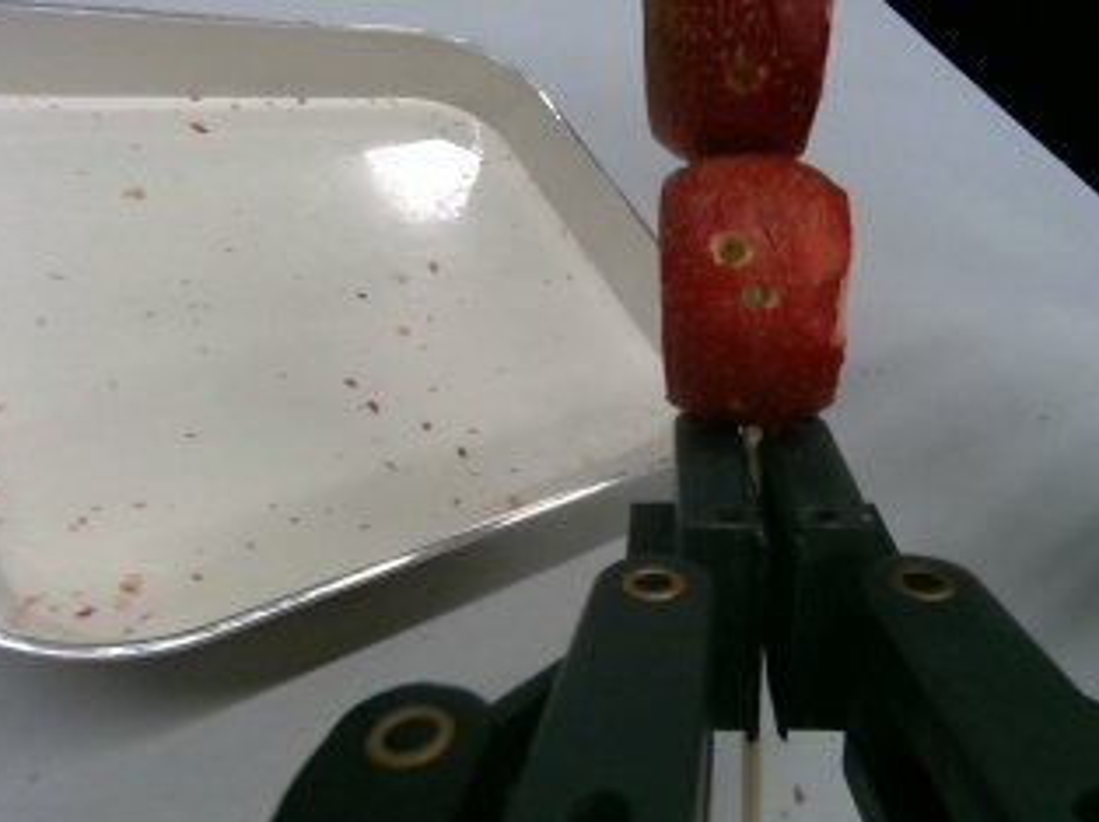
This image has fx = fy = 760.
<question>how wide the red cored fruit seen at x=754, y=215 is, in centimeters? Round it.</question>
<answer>2</answer>
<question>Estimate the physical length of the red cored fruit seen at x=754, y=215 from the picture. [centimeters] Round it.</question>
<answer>3</answer>
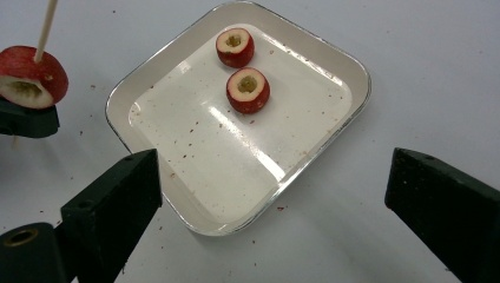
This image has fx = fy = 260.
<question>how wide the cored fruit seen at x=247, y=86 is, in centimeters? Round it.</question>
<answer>3</answer>
